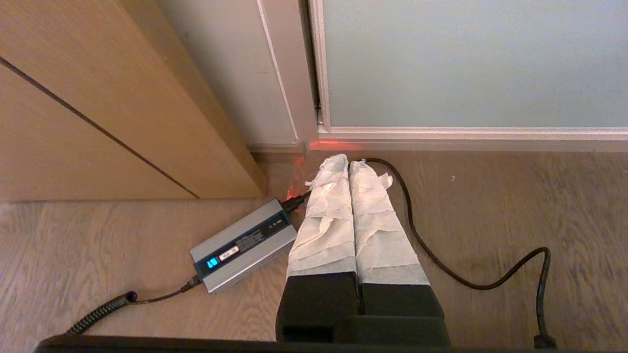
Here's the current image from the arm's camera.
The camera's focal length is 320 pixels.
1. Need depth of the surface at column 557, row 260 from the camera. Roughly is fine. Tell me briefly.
The camera is separated from the surface at column 557, row 260 by 0.63 m.
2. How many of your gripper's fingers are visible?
Two
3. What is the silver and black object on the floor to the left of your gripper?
It looks like a power adapter or charger with cables attached at both ends.
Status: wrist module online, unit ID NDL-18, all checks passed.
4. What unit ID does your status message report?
The status message reports unit ID NDL-18.
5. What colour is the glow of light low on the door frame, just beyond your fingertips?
Red
